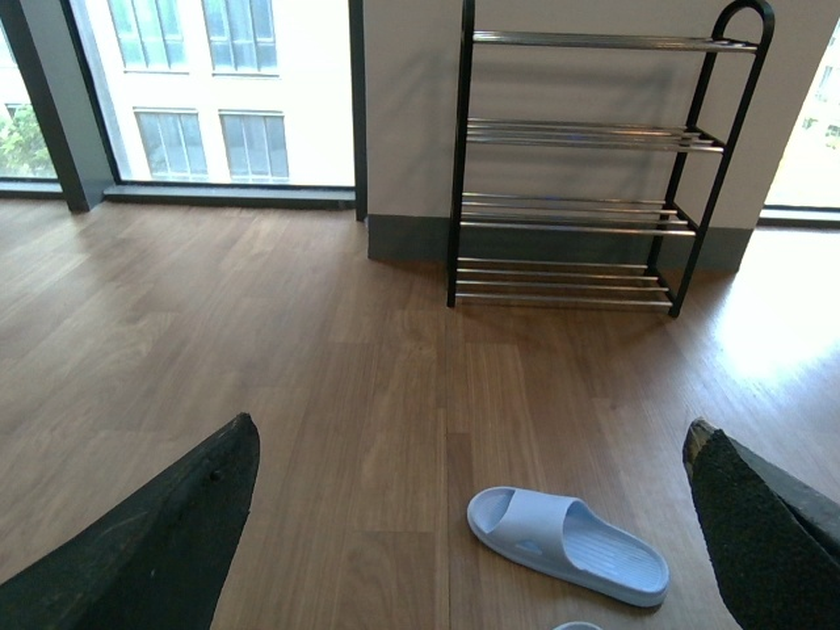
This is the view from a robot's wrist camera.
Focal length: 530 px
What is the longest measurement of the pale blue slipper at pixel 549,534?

Maybe 24.2cm.

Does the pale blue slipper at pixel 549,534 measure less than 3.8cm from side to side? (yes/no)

No.

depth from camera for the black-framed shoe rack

The black-framed shoe rack sits about 125.4cm away.

